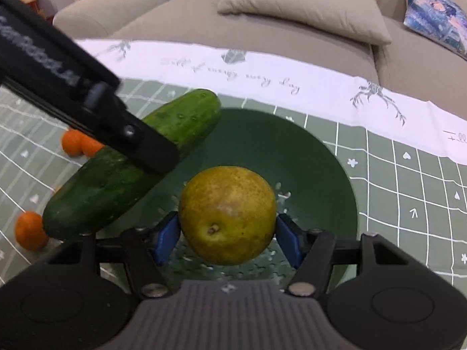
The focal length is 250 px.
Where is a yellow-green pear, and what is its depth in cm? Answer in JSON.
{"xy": [228, 214], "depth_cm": 11.3}
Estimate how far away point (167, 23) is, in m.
0.586
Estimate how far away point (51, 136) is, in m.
0.334
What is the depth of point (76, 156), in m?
0.302
